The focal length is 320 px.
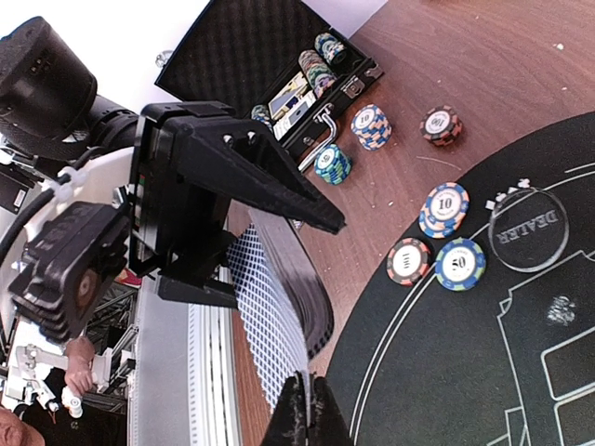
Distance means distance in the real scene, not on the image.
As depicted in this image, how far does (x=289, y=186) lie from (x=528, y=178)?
0.18 m

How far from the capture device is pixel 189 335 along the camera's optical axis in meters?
0.52

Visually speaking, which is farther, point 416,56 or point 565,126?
point 416,56

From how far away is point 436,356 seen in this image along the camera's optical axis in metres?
0.20

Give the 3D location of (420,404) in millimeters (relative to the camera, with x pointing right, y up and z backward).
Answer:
(87, -135, -194)

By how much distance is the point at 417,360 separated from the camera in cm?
21.3

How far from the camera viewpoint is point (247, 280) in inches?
5.64

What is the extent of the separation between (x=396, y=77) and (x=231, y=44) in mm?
332

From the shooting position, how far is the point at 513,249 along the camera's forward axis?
0.607 feet

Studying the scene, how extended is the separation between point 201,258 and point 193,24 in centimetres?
49.6

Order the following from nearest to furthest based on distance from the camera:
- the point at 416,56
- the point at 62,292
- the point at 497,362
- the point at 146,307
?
the point at 62,292
the point at 497,362
the point at 416,56
the point at 146,307

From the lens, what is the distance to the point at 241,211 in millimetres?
541

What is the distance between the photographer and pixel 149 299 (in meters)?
0.82

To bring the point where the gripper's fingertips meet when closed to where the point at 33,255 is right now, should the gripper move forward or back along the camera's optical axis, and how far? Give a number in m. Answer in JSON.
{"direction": "back", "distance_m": 0.019}

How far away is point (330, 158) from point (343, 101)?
103 mm

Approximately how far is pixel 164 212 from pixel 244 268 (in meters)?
0.05

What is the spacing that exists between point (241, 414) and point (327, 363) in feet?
0.52

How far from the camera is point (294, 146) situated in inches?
17.73

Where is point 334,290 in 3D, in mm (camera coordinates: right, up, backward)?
(32, -70, -314)

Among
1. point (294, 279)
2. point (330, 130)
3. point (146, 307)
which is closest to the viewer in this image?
point (294, 279)

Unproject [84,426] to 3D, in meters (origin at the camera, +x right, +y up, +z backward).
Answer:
(-0.743, -0.699, -0.736)

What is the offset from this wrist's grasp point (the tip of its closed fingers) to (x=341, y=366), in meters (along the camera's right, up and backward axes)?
(0.034, -0.078, -0.172)

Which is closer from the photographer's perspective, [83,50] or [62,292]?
[62,292]

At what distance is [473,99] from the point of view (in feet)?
0.86

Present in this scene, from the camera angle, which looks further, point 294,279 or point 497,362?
point 497,362

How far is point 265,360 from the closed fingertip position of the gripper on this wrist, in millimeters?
28

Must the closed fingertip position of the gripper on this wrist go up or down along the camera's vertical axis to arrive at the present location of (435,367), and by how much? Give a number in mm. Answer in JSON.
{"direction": "down", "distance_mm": 53}
